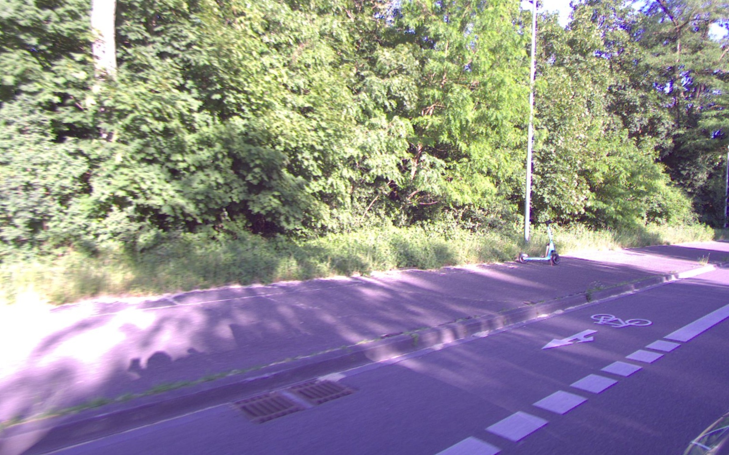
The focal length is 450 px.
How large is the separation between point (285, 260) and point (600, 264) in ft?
31.0

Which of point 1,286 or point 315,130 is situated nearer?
point 1,286

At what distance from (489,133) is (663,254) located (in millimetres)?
8679

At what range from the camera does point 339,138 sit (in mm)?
10004

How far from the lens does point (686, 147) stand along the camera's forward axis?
33882 millimetres

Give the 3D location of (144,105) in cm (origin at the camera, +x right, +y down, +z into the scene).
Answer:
(-356, -191, 714)

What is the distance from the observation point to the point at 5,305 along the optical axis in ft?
18.1

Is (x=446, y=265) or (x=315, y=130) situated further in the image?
(x=446, y=265)

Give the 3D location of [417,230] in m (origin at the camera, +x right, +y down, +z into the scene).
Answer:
(1.54, 0.09, 13.46)

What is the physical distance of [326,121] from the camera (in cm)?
996

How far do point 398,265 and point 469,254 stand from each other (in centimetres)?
253

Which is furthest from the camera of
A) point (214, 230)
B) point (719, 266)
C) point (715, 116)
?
point (715, 116)

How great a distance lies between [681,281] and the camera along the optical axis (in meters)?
11.6

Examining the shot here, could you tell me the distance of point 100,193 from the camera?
8.06m

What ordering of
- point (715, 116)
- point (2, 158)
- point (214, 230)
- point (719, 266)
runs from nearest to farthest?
point (2, 158) < point (214, 230) < point (719, 266) < point (715, 116)

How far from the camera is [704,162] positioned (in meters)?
33.0

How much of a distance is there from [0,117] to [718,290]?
47.5 ft

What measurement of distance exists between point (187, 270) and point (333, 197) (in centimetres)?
499

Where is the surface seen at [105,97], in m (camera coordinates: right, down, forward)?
(-4.52, -2.19, 7.65)

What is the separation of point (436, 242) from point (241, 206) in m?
5.26

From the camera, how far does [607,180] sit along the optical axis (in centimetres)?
2238

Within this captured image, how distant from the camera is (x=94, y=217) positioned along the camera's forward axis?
8781 millimetres

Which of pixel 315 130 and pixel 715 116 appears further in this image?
pixel 715 116
